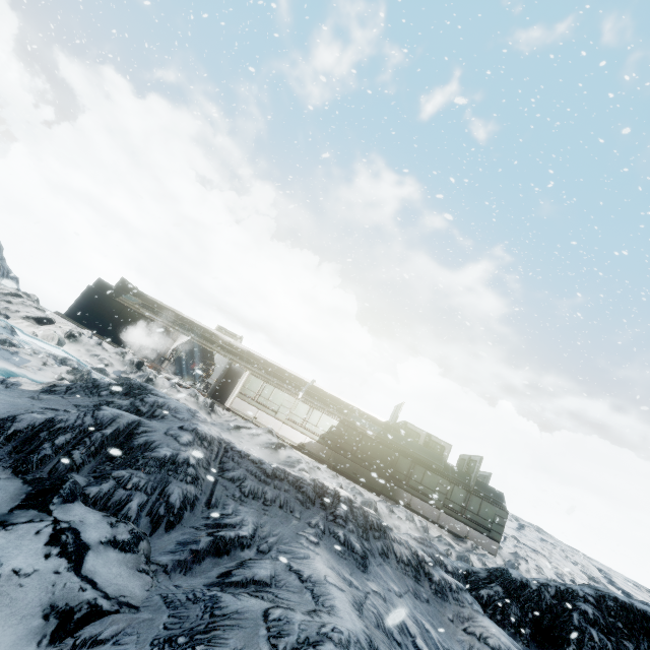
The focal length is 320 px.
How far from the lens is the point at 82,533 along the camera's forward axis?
3291 millimetres

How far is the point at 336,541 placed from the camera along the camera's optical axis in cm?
523

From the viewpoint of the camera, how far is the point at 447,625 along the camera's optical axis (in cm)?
550

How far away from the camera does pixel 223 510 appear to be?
15.5ft

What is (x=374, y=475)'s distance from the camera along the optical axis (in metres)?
20.0

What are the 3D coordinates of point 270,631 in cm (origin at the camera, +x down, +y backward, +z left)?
(260, -276, 46)

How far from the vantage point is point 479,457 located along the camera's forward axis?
816 inches

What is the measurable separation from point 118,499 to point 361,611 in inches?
128

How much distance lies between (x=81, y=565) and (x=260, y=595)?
1.73m

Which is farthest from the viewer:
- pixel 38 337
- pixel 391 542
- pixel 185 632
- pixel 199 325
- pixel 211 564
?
pixel 199 325

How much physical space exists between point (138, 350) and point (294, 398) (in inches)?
451

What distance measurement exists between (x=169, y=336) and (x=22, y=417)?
20.1 m

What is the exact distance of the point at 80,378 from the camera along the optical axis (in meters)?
10.6

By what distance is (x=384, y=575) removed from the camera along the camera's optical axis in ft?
18.1

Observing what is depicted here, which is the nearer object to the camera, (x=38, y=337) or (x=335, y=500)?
(x=335, y=500)

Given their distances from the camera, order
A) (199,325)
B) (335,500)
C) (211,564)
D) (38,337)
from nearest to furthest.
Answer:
(211,564)
(335,500)
(38,337)
(199,325)

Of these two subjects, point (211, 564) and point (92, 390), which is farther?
point (92, 390)

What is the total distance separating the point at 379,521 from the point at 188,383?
19.0 meters

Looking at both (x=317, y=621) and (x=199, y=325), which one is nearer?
(x=317, y=621)

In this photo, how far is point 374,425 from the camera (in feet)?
72.4

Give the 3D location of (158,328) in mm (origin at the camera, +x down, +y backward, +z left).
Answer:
(255, -23281, 11895)

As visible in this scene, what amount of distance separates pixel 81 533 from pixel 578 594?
1122 cm

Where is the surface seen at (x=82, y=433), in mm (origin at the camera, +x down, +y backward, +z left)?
(1535, -4613, 3438)
